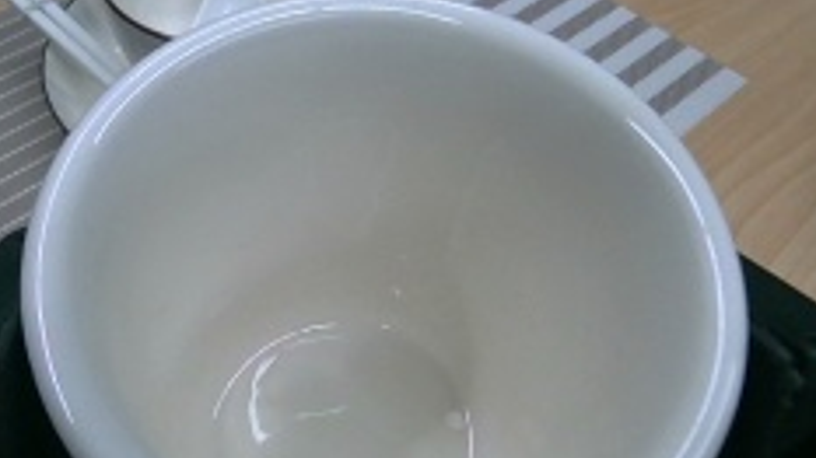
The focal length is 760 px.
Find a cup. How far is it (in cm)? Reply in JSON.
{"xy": [379, 305], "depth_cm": 12.9}
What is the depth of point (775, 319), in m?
0.080
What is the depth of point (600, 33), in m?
0.420
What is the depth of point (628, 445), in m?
0.080
